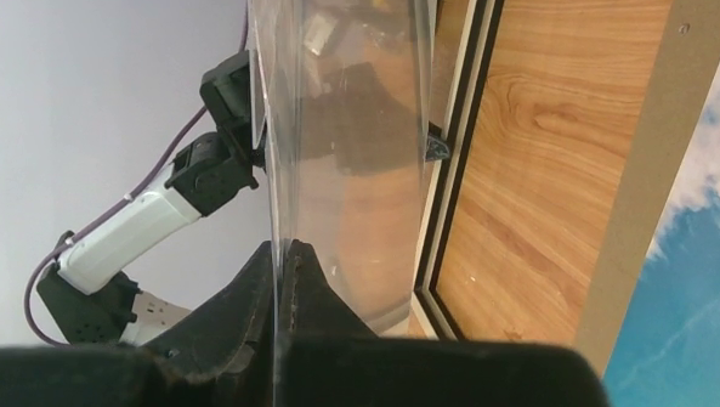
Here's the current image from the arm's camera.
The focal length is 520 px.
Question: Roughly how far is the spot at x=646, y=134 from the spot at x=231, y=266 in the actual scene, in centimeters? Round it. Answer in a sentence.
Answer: Between the spot at x=646, y=134 and the spot at x=231, y=266, the distance is 85 cm.

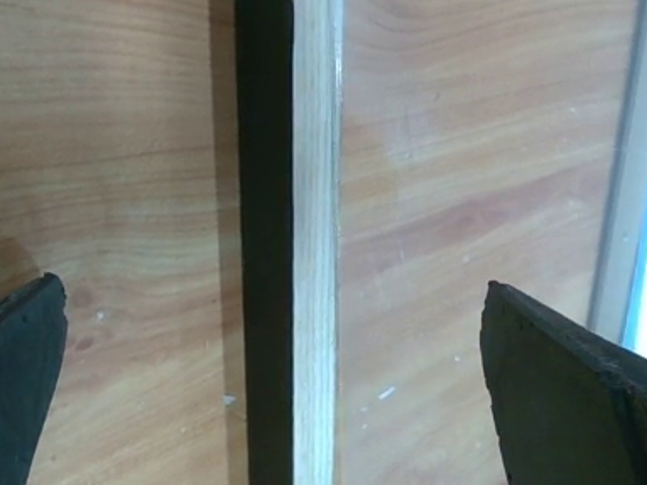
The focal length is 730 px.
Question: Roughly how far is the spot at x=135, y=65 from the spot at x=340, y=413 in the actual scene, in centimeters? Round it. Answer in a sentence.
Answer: Between the spot at x=135, y=65 and the spot at x=340, y=413, the distance is 13 cm.

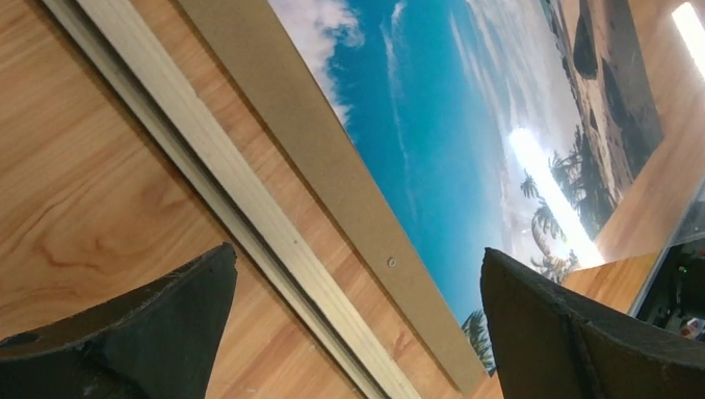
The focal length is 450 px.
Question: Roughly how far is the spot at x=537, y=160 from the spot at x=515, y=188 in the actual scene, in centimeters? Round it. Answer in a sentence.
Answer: Between the spot at x=537, y=160 and the spot at x=515, y=188, the distance is 3 cm.

